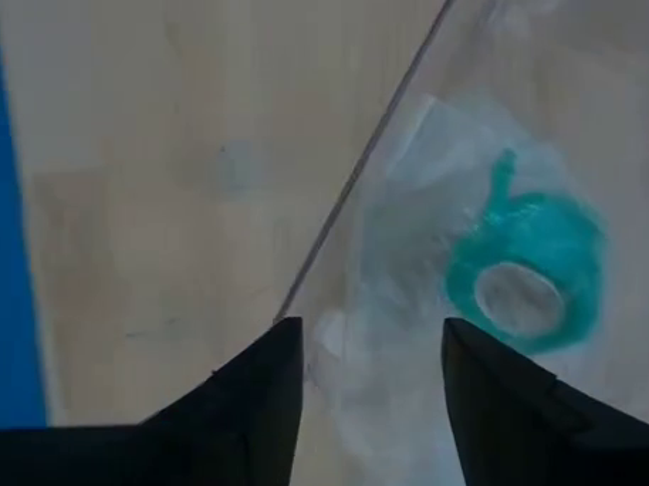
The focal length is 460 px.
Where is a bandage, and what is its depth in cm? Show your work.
Position in the image: (527, 270)
Endpoints: (470, 229), (600, 293)
Size in pixels = √((600 - 470)² + (293 - 229)²) = 145 px
Physical size ≈ 7.0 cm
Distance from the camera = focal length · physical size / size in pixels = 460 · 7.0 / 145 = 22.2 cm
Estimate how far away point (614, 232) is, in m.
0.22
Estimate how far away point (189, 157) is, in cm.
24.3
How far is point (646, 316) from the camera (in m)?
0.22
